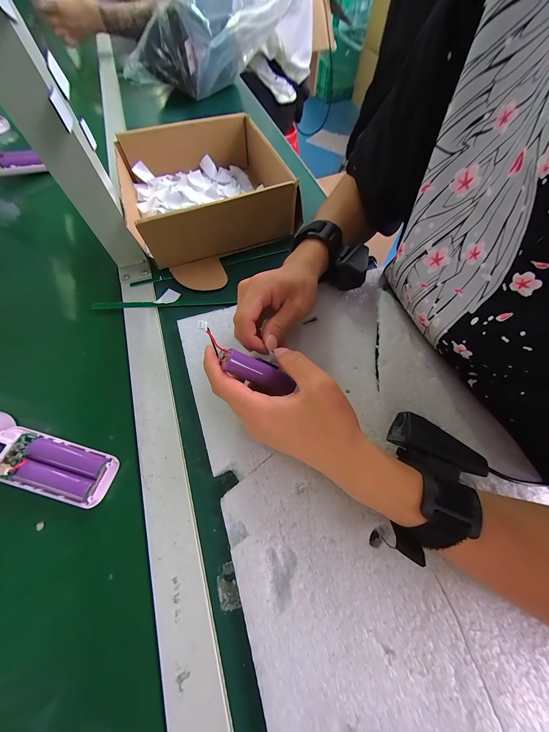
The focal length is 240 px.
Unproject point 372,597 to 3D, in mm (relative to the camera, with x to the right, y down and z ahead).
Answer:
(74, 174, 184)

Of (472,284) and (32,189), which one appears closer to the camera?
(472,284)

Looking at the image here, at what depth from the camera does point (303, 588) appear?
185 mm

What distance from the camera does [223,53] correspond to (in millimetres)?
466

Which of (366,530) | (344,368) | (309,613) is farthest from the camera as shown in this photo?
(344,368)

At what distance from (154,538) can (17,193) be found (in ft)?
2.073

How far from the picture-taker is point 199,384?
0.253 meters

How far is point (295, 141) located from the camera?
1148 millimetres

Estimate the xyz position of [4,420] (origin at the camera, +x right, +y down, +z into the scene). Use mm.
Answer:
(-266, 54, 240)

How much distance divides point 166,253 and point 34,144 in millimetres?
132

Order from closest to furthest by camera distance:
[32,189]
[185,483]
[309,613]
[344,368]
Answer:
1. [309,613]
2. [185,483]
3. [344,368]
4. [32,189]

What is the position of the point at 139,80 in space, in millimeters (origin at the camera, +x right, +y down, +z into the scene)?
(-323, -685, 585)

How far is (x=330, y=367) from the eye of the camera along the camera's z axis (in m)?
0.265

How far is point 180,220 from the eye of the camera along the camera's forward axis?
27.9 cm

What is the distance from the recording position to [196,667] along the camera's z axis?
0.175 m

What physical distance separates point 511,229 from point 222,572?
32.9cm

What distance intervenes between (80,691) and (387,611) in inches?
10.25

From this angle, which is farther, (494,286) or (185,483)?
(185,483)

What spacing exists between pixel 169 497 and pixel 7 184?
0.615m

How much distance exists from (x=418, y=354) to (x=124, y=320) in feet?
1.121

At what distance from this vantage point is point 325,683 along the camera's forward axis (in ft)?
0.537

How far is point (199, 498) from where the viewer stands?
8.66 inches

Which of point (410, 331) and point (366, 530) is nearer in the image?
point (366, 530)
